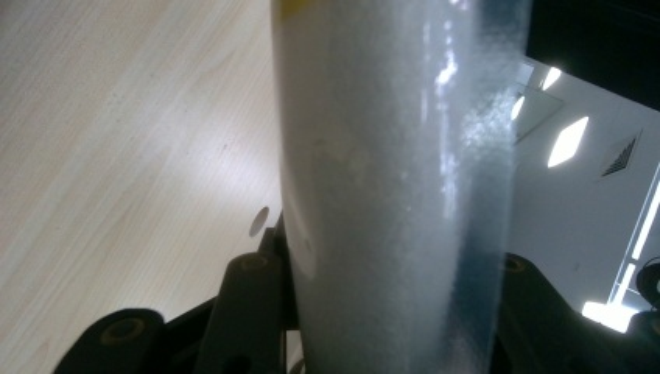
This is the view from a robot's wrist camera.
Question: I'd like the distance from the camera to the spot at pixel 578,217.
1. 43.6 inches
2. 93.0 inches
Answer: 2.

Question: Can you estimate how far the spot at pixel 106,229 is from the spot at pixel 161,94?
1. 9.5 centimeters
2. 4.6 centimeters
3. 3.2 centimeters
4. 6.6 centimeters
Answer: 1.

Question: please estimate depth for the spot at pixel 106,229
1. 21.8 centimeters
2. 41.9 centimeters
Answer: 1.

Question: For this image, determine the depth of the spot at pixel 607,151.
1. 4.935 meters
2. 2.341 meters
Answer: 2.

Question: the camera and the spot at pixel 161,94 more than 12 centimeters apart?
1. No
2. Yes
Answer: 2.

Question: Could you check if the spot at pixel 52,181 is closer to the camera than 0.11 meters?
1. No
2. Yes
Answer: 1.

